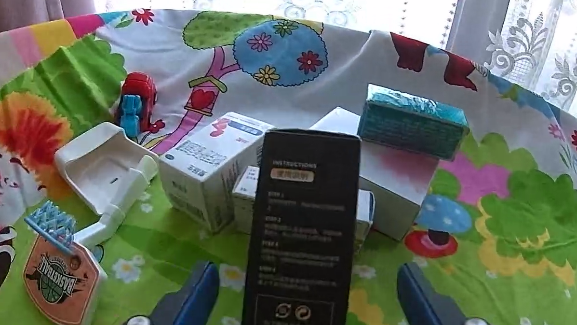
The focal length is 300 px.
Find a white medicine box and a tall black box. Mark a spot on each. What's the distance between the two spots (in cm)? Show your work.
White medicine box: pixel (203, 175), depth ≈ 14.4 cm
Tall black box: pixel (304, 233), depth ≈ 10.1 cm
Offset across the image ≈ 5.6 cm
Depth offset = 14.4 - 10.1 = 4.3 cm
Straight-line distance = √(offset across the image² + depth offset²) = √(5.6² + 4.3²) = 7.1 cm
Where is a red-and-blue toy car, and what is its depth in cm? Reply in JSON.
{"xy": [138, 102], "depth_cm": 22.2}
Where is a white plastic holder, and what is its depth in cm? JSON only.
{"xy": [107, 170], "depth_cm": 19.2}
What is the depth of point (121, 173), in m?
0.193
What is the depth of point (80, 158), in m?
0.173
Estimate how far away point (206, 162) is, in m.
0.151
